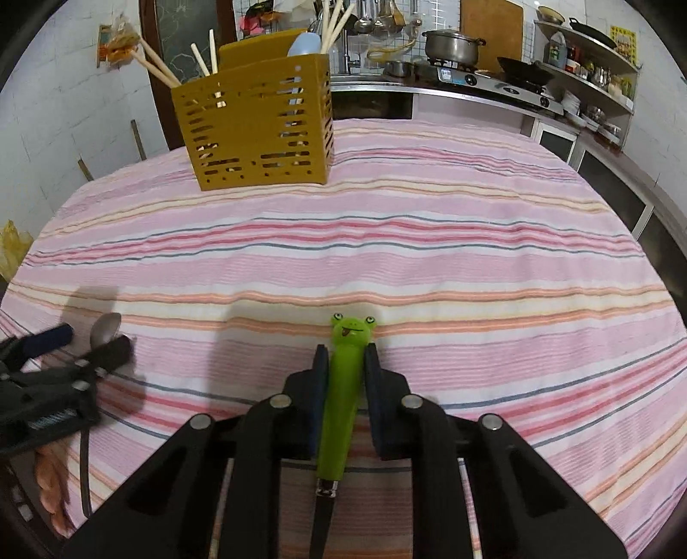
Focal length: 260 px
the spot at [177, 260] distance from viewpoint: 181 mm
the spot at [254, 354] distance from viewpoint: 131 mm
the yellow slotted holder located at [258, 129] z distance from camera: 207 mm
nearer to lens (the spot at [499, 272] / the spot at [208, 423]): The spot at [208, 423]
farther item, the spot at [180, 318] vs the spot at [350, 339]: The spot at [180, 318]
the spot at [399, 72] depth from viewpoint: 1007 mm
